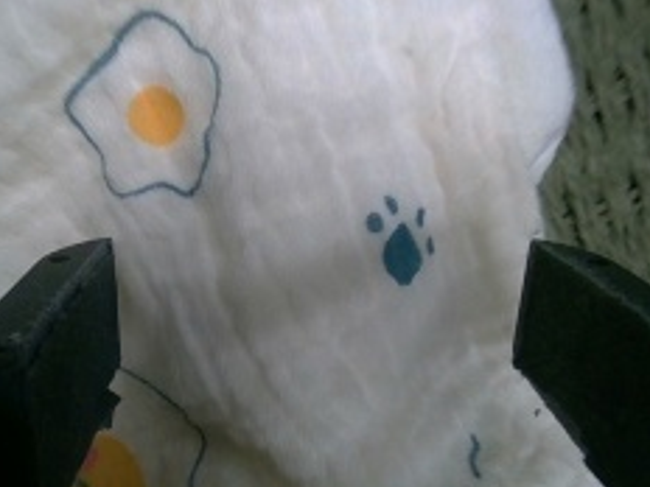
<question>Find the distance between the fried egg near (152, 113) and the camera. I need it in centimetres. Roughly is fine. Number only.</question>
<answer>10</answer>
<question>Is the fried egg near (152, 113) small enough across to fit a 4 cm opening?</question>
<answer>Yes</answer>
